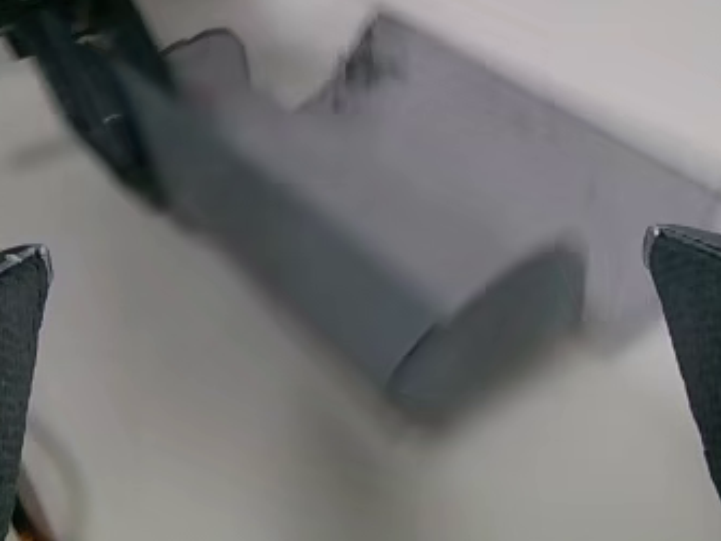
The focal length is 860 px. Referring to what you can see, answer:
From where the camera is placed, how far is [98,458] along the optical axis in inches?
7.81

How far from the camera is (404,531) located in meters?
0.189

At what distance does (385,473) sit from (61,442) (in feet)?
0.252

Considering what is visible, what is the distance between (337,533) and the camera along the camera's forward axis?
188 mm

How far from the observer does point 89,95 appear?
242mm

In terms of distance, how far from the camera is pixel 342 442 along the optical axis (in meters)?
0.203

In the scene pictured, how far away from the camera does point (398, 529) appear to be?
189mm

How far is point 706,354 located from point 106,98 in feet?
0.639

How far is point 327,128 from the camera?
0.960 feet

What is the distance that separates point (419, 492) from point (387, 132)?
13.6cm

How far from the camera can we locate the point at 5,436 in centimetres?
8.2

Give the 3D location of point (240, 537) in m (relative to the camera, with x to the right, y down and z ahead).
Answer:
(-0.026, 0.057, 0.186)

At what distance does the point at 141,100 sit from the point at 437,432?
12.4 centimetres

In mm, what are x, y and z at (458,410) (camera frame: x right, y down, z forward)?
(23, 33, 211)

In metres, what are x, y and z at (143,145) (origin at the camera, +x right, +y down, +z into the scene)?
(-0.063, -0.037, 0.245)

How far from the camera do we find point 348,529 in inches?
7.42

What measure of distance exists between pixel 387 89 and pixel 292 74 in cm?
3.7

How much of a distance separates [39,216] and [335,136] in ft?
0.331
